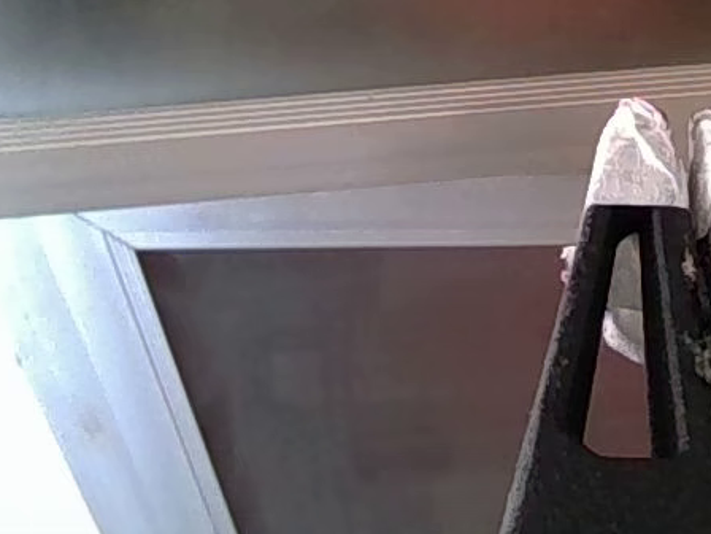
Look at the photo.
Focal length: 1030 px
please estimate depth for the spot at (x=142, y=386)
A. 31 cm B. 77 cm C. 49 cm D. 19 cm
C. 49 cm
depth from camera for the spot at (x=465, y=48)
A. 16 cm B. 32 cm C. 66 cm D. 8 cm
B. 32 cm
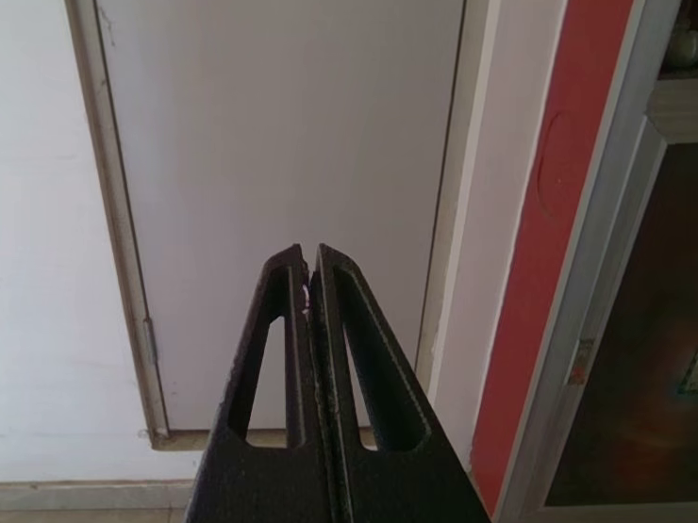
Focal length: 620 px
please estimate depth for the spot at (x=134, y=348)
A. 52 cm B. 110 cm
B. 110 cm
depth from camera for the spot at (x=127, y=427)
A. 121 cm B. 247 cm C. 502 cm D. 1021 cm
A. 121 cm
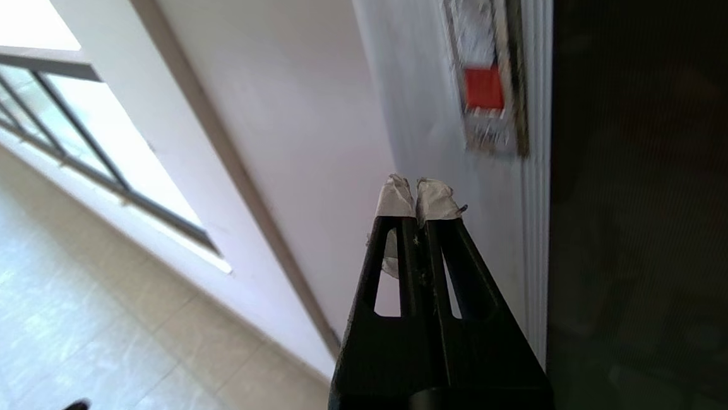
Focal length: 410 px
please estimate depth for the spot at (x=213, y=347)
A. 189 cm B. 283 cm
A. 189 cm
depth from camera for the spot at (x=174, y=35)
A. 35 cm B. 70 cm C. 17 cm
B. 70 cm
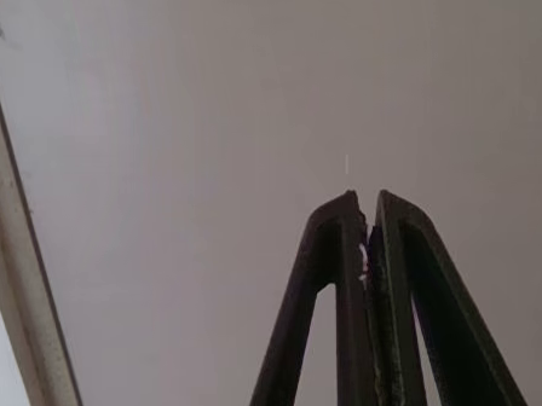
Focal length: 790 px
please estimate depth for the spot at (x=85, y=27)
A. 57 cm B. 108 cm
A. 57 cm
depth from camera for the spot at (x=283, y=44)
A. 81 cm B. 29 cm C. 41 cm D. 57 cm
D. 57 cm
